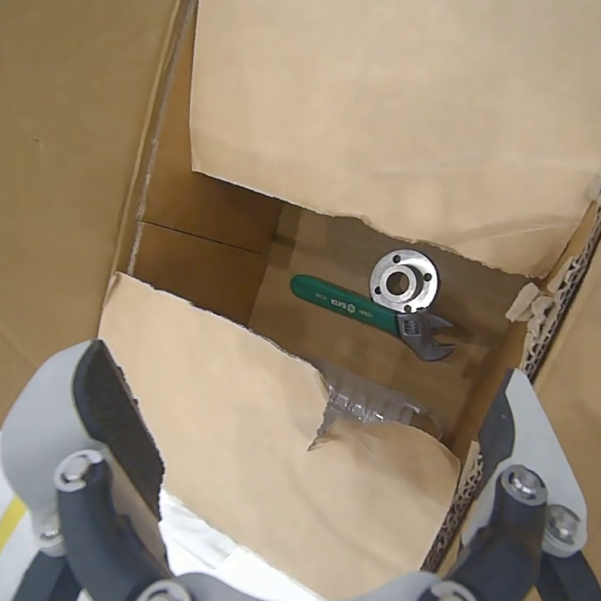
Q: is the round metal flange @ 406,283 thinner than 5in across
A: yes
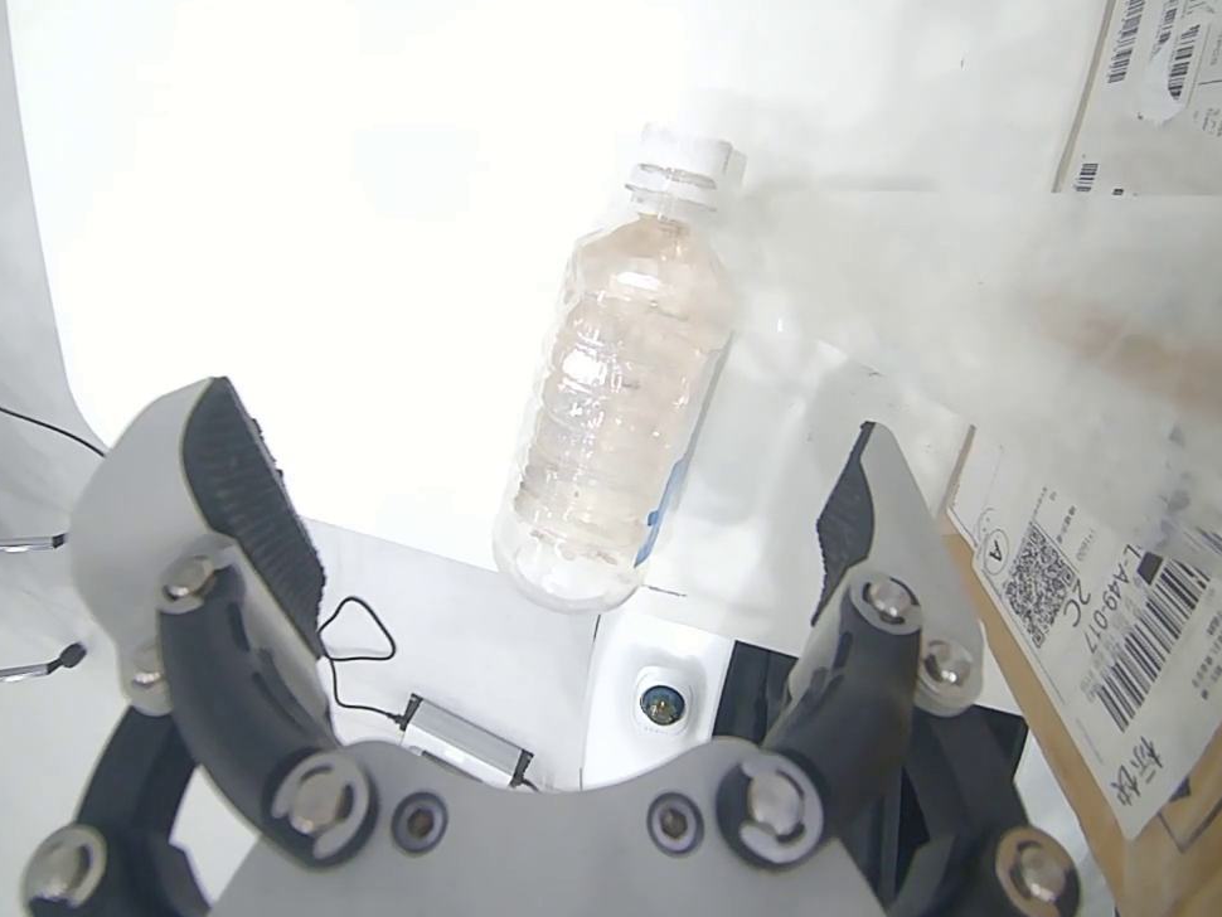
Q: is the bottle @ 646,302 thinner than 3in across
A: yes
